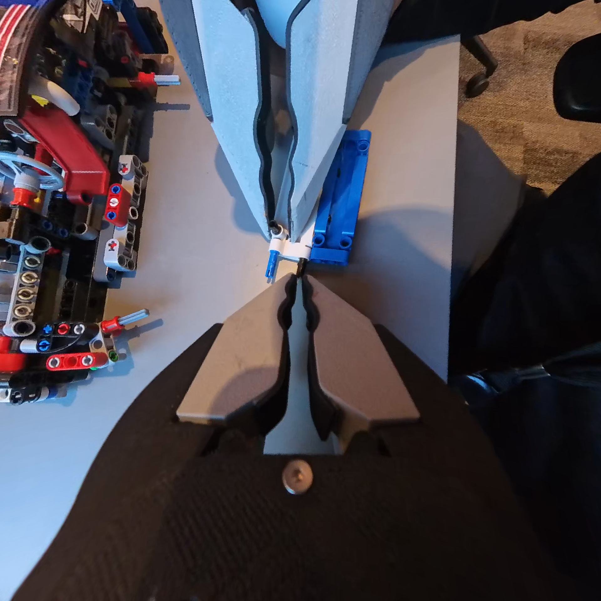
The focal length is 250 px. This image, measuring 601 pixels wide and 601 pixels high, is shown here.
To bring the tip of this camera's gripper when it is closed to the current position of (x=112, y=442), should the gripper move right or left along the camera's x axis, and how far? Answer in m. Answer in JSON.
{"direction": "left", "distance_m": 0.044}

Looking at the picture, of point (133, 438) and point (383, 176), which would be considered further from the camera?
point (383, 176)

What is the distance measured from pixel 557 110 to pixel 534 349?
220mm

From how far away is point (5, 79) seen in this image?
9.9cm

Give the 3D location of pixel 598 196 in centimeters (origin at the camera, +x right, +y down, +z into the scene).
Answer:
(18.1, -6.3, 15.3)

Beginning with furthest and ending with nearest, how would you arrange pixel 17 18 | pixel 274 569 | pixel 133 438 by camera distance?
pixel 17 18
pixel 133 438
pixel 274 569

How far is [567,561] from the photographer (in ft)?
0.43

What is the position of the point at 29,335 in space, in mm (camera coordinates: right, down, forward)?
(-137, 17, 127)

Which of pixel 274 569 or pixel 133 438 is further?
pixel 133 438

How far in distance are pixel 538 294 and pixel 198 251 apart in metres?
0.22

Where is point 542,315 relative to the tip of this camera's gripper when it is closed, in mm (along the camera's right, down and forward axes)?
(151, 24, 4)

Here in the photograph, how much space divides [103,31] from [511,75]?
1.43m

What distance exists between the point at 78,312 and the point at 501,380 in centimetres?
25.4

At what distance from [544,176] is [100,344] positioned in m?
1.35

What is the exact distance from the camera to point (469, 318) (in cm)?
20.0

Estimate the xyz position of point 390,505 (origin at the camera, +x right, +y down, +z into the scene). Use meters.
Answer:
(0.016, 0.037, 0.046)

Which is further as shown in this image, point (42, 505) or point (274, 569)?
point (42, 505)

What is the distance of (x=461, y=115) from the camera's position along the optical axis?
0.94 meters

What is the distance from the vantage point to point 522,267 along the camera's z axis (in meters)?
0.18

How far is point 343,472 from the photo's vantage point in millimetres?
50

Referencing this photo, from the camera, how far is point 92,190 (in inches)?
5.61

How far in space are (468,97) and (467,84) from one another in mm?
44

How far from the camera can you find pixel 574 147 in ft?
3.06

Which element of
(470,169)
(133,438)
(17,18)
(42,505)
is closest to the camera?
(133,438)

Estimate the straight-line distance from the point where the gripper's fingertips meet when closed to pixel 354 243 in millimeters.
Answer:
41

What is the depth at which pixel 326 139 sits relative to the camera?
11.8 centimetres

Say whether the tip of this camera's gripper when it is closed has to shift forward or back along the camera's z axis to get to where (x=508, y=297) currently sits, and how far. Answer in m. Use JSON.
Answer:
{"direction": "forward", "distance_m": 0.026}
